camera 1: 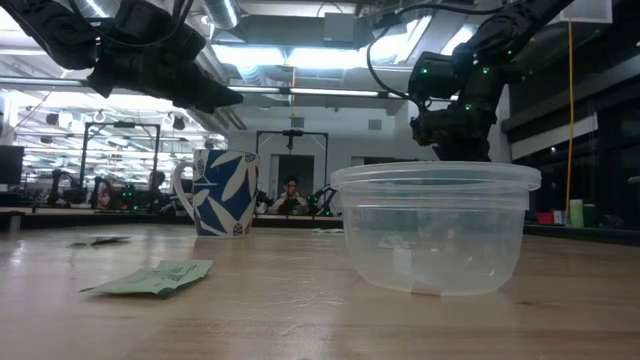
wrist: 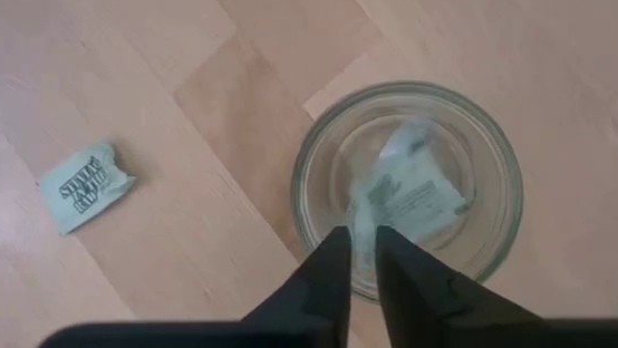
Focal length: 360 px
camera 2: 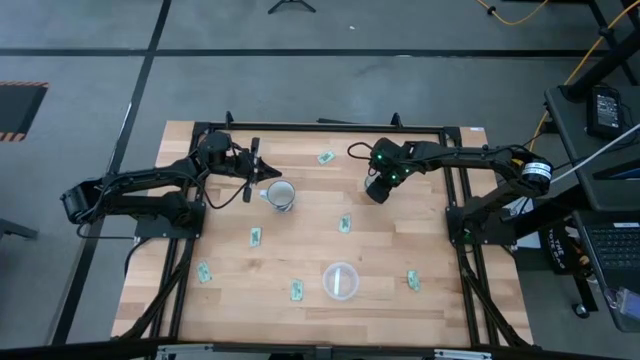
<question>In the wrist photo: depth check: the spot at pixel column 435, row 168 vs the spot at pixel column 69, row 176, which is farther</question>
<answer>the spot at pixel column 69, row 176</answer>
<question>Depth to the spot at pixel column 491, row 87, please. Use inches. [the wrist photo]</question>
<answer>5.7 in</answer>
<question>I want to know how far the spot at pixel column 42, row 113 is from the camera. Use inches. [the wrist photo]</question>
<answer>7.9 in</answer>
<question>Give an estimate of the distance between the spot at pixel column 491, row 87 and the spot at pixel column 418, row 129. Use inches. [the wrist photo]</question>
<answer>1.4 in</answer>
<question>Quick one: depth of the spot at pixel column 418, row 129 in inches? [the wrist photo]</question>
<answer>5.7 in</answer>
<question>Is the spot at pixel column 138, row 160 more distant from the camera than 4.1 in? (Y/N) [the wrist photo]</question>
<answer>Y</answer>
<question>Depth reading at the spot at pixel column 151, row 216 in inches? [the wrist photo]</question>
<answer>7.4 in</answer>
